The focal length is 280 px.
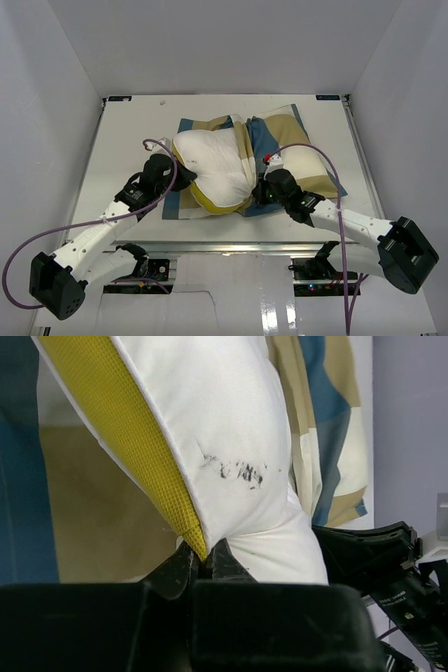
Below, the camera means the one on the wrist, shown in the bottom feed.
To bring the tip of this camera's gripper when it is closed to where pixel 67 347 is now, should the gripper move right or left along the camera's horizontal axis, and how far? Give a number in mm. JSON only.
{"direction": "left", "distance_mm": 54}

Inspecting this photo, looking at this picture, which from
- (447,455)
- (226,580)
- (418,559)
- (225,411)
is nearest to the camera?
(226,580)

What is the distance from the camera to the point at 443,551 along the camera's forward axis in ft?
0.855

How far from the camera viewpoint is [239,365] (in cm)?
14.6

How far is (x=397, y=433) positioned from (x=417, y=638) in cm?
56.9

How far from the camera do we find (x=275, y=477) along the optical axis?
161 mm

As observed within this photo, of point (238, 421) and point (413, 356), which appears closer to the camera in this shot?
point (238, 421)

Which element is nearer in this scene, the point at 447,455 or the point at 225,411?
the point at 225,411

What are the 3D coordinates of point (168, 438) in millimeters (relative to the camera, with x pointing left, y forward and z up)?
(21, 115, 29)

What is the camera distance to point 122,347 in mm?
107

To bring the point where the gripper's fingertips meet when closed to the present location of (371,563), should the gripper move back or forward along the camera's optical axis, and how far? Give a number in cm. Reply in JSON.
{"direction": "forward", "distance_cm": 14.9}

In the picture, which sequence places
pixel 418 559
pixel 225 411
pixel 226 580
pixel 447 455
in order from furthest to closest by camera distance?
pixel 447 455, pixel 418 559, pixel 225 411, pixel 226 580

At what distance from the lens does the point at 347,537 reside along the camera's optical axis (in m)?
0.314

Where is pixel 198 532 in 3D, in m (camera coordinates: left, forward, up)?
(0.009, 0.120, -0.011)

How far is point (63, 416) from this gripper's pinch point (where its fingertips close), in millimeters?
174

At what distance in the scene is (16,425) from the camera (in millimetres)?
208

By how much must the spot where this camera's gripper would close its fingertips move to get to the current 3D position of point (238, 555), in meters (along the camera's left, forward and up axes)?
(-0.016, 0.000, -0.010)

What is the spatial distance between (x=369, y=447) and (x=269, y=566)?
64.1 cm

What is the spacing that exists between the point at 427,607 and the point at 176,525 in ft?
0.969

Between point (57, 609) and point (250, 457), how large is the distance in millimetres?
123

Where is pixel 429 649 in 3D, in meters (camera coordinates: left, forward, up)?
(-0.220, 0.284, -0.150)

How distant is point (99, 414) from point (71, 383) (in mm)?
16

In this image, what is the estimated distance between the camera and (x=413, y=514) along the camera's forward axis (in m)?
0.667

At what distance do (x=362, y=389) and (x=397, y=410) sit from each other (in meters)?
0.127

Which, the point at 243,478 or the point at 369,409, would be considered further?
the point at 369,409

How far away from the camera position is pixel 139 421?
11.4 centimetres

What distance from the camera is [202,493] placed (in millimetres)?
122
